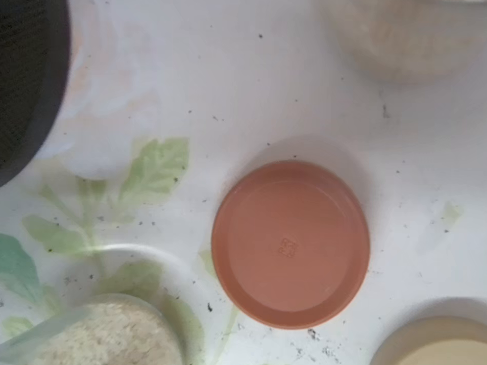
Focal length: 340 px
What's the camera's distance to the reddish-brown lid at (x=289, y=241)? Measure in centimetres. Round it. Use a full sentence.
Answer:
In camera coordinates, the reddish-brown lid at (x=289, y=241) has a depth of 18 centimetres.
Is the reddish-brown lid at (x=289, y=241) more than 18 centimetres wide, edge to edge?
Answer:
no
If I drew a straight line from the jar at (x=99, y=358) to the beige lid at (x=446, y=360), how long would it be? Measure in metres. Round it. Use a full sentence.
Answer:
A straight line from the jar at (x=99, y=358) to the beige lid at (x=446, y=360) would be 0.17 metres long.
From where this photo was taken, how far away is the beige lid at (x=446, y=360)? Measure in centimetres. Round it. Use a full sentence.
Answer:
The beige lid at (x=446, y=360) lies at roughly 17 centimetres from the camera.
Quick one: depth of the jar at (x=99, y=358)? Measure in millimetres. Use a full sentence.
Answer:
The distance between the lens and the jar at (x=99, y=358) is 160 millimetres.
